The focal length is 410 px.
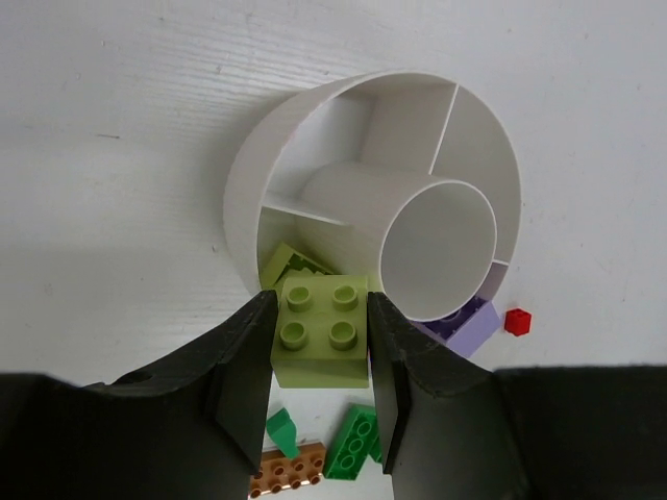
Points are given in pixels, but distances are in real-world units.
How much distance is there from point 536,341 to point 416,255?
0.902ft

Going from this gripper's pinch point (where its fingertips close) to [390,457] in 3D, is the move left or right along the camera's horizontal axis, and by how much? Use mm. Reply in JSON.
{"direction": "right", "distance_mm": 17}

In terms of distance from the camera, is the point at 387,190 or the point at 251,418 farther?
the point at 387,190

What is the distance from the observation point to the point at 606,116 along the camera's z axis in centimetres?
36.7

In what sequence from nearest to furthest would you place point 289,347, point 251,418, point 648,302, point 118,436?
1. point 118,436
2. point 251,418
3. point 289,347
4. point 648,302

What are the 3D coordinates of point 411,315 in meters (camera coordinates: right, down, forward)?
(0.032, 0.026, 0.178)

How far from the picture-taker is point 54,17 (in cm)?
18.6

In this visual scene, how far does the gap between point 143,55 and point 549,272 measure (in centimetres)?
37.8

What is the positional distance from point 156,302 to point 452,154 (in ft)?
0.62

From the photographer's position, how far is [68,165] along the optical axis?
20.4 cm

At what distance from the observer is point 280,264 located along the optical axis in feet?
0.76

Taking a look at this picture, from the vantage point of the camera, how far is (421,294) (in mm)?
192

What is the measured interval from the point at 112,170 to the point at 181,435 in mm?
194

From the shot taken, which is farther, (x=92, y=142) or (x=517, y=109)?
(x=517, y=109)

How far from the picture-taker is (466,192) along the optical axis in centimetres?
17.5

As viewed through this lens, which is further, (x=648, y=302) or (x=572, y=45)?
(x=648, y=302)

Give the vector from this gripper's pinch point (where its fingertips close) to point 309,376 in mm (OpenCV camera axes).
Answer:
(-3, 23, -16)

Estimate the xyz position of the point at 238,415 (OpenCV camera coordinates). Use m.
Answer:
(-0.022, 0.035, 0.090)

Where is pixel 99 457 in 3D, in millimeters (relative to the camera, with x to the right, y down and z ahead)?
(-27, 23, 46)

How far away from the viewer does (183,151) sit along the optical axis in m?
0.23

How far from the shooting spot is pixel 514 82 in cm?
31.1

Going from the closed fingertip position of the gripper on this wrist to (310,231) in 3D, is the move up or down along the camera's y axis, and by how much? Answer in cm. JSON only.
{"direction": "up", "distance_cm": 2.9}

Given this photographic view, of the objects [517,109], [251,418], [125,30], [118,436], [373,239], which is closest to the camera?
[118,436]

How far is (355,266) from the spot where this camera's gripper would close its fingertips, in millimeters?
39

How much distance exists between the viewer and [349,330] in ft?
0.43

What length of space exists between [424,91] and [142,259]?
0.18 meters
